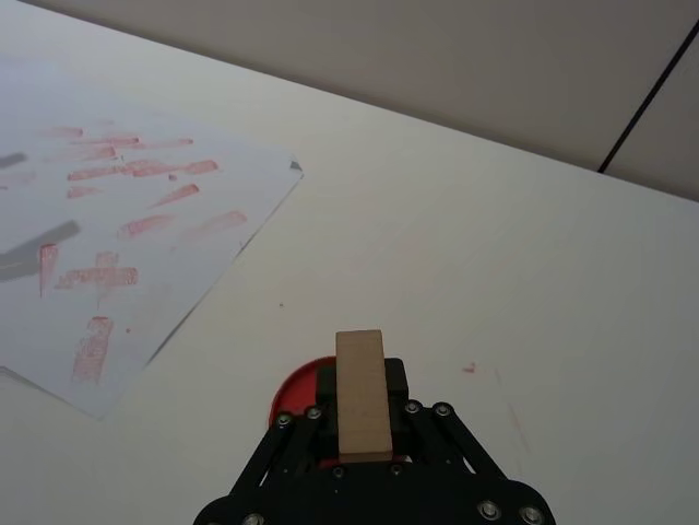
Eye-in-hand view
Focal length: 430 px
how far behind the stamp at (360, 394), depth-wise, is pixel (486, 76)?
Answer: Approximately 18 centimetres
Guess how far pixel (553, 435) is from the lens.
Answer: Approximately 21 centimetres
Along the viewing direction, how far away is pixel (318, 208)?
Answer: Approximately 29 centimetres
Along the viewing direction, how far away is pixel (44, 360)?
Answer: Approximately 21 centimetres
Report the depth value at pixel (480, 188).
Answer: Approximately 32 centimetres
